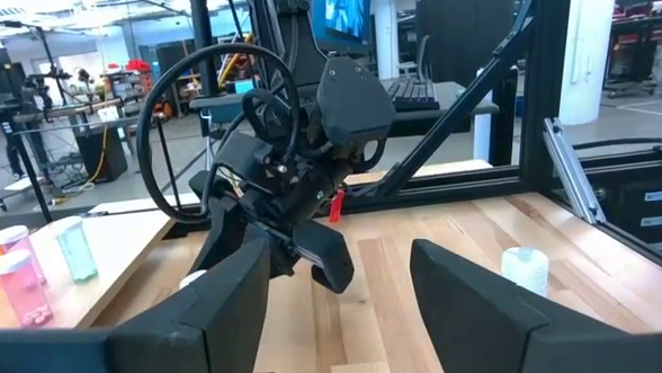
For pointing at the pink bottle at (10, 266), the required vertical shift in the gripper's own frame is down.
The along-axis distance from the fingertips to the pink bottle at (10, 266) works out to 15.0 centimeters.
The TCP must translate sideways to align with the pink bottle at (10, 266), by 24.6 centimeters to the left.
